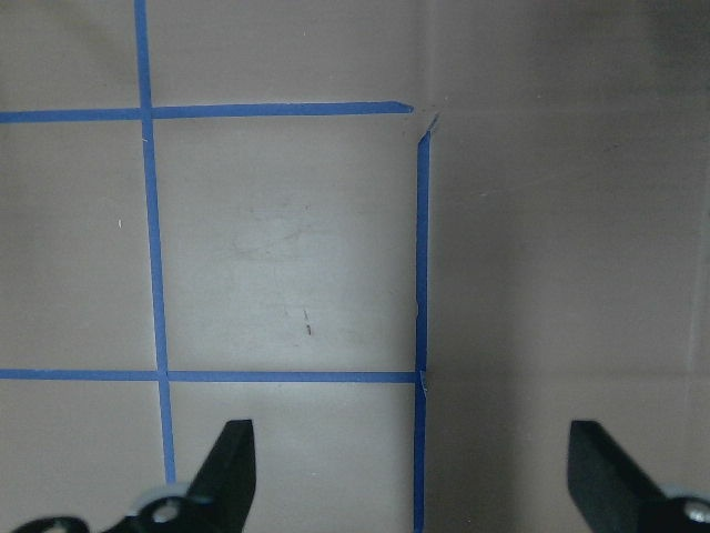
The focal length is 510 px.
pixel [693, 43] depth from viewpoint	17 inches
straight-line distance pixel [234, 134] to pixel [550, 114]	11 inches
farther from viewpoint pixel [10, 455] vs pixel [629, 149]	Pixel [10, 455]
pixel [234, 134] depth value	18 inches
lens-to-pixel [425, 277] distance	18 inches
